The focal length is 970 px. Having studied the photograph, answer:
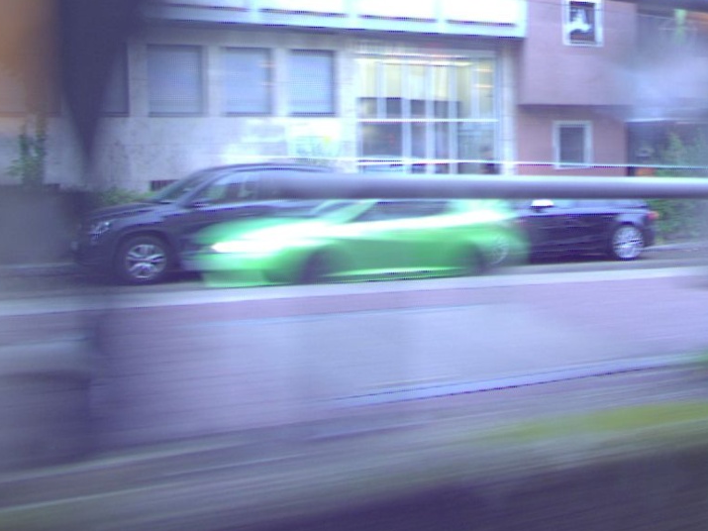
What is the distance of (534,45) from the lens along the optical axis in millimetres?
23633

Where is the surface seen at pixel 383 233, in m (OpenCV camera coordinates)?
(0.40, -0.40, 12.09)

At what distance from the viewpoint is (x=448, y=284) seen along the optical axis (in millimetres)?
4038

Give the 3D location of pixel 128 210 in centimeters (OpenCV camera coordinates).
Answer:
(-37, -9, 169)

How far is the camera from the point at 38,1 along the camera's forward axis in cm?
165

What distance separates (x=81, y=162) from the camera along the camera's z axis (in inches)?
60.8

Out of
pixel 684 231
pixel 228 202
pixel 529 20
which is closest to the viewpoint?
pixel 228 202

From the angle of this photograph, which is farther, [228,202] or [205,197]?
[228,202]

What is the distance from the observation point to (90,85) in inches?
60.0

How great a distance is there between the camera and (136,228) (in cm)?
174

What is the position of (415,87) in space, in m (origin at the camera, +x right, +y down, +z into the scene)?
(0.12, -0.33, 1.87)

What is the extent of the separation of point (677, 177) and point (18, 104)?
1.41 metres

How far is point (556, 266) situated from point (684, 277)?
1995 millimetres

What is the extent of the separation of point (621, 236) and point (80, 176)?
54.7 ft

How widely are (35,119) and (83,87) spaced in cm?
20

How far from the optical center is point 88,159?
1546mm

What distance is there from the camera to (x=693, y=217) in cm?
244

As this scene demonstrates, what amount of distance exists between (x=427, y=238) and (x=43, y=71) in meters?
10.8

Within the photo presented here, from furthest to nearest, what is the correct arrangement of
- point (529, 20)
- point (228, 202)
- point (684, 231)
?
point (529, 20), point (684, 231), point (228, 202)

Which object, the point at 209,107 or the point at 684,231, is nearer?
the point at 209,107

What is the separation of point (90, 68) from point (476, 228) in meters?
11.4

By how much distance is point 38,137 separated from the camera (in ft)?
4.94

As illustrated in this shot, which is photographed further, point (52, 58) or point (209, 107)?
point (209, 107)
